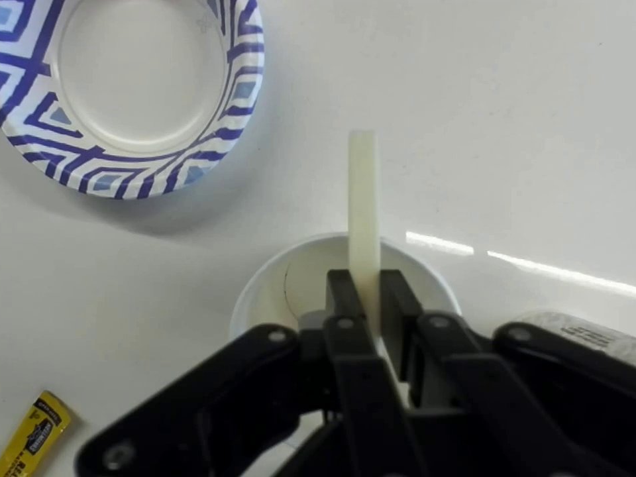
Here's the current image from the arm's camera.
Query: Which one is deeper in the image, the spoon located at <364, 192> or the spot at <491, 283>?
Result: the spot at <491, 283>
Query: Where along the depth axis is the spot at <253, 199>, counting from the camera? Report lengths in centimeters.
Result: about 28.7 centimeters
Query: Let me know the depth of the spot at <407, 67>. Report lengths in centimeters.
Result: about 27.9 centimeters
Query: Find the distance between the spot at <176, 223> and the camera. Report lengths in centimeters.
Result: about 28.8 centimeters
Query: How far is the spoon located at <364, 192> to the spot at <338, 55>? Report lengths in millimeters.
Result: about 139 millimeters
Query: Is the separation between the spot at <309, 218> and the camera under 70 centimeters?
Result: yep
